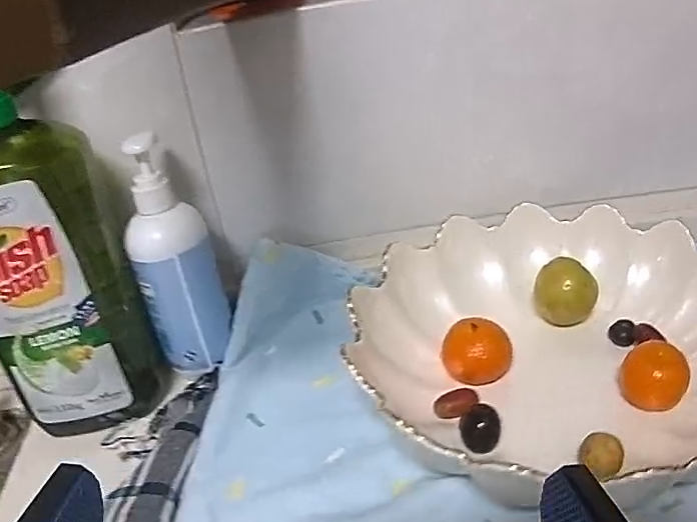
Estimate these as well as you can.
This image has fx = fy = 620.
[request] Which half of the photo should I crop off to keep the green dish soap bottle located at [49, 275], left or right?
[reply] right
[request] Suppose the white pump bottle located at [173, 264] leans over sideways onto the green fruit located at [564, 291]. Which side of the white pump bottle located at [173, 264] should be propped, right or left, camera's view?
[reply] right
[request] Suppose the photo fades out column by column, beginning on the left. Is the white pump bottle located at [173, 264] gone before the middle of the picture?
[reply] yes
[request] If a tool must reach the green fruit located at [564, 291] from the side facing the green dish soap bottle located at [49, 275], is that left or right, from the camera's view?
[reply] left
